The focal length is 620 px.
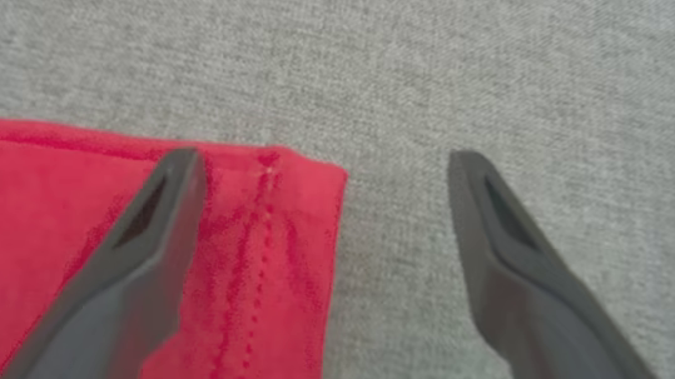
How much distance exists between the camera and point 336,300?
111mm

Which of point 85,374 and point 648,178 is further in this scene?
point 648,178

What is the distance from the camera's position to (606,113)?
0.450ft

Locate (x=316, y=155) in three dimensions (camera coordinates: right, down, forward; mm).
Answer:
(-4, -6, 119)

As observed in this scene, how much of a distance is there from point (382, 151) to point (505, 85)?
33 mm

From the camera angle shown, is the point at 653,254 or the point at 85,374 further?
the point at 653,254

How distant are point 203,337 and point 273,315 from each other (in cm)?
1.2

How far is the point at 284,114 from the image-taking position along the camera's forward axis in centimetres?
12.0

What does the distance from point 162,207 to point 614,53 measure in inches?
4.31

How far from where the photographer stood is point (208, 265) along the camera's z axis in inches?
4.19

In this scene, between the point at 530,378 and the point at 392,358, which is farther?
the point at 392,358

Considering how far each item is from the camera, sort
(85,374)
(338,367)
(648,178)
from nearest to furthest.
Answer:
1. (85,374)
2. (338,367)
3. (648,178)

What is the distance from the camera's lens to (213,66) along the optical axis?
0.120m

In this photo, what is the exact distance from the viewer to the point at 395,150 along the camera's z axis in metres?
0.123

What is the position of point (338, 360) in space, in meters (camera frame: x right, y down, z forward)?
(0.000, 0.028, 0.108)

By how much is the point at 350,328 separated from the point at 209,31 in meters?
0.063

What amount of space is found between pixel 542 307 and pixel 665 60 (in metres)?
0.097

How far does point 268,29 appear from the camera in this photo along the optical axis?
0.126 m

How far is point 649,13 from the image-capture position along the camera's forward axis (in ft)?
0.495

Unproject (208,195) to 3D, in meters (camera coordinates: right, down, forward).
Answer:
(-0.023, 0.001, 0.110)

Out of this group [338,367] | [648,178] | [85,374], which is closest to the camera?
[85,374]

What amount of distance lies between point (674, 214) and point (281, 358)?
8.6 centimetres

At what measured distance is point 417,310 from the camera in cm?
11.3
